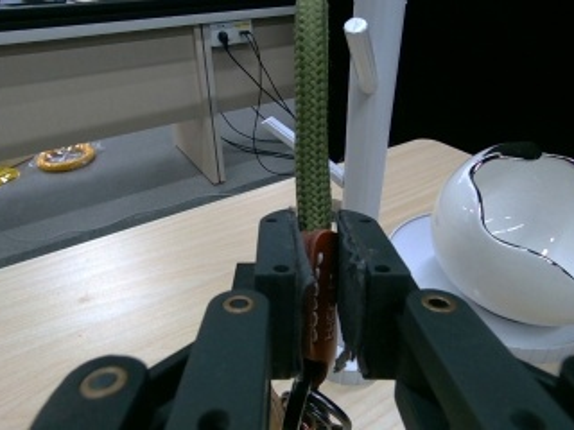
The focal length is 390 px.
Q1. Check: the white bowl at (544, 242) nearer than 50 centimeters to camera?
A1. yes

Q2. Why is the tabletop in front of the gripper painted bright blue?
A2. It isn't blue; it's light wood-coloured.

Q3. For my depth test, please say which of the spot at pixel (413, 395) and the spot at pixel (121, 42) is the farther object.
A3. spot at pixel (121, 42)

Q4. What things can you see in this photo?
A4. There's a gripper holding a cord with a brown tag and metal rings, a white stand with pegs, a shiny white rounded vessel, a table, a power outlet with cables, and a golden ring-shaped item on the floor.

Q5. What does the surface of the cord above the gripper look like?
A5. It has a tightly braided, woven texture.

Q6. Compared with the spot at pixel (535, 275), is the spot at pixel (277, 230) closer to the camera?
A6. yes

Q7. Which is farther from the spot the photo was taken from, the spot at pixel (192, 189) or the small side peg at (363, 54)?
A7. spot at pixel (192, 189)

